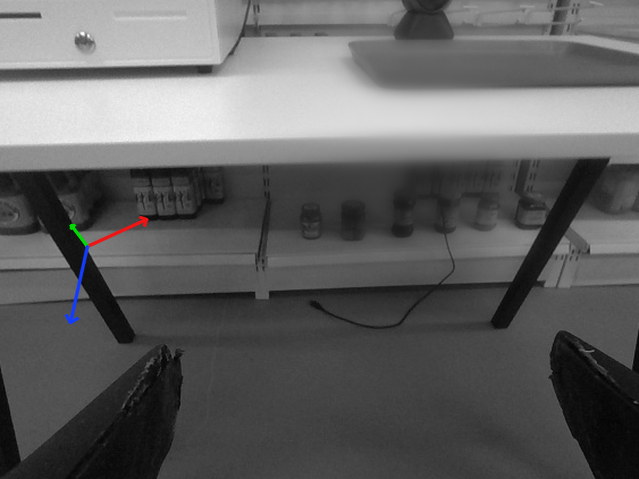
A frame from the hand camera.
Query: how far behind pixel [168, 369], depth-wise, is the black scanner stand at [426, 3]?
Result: About 28.9 inches
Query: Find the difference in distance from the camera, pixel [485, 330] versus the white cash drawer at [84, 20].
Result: About 30.2 inches
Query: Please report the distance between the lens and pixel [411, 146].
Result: About 14.4 inches
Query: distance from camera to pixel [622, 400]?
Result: About 3.1 inches
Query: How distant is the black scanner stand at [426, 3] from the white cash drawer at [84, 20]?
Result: About 22.7 inches
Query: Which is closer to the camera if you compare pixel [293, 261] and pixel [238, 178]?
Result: Pixel [293, 261]
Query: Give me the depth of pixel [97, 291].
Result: About 42.3 inches
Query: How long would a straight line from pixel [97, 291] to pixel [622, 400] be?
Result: About 45.5 inches
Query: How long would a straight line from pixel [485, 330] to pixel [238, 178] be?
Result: About 38.1 inches
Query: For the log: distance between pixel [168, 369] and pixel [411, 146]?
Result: About 12.2 inches
